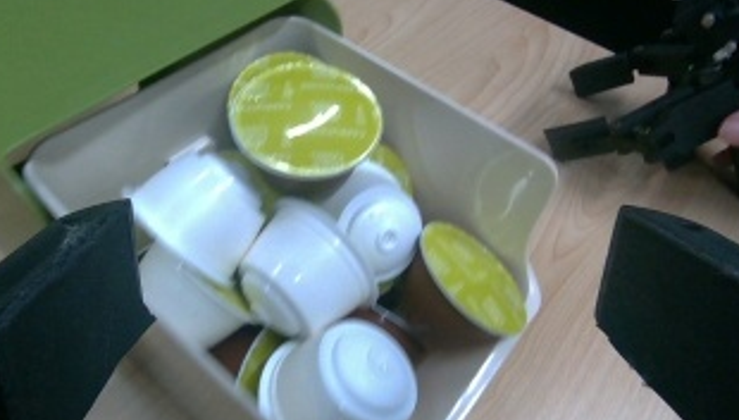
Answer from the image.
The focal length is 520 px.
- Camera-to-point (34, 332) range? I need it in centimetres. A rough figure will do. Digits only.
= 6
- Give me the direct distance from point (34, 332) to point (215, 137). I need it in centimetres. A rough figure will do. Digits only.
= 17
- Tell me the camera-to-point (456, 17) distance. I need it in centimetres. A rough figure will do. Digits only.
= 47
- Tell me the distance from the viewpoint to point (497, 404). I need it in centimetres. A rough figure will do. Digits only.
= 25
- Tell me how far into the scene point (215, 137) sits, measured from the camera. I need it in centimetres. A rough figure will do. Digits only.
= 22
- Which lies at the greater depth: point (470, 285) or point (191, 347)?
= point (470, 285)
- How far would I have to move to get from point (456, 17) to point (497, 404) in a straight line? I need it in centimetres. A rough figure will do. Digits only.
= 34
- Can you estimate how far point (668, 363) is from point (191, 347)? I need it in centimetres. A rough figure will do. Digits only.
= 10
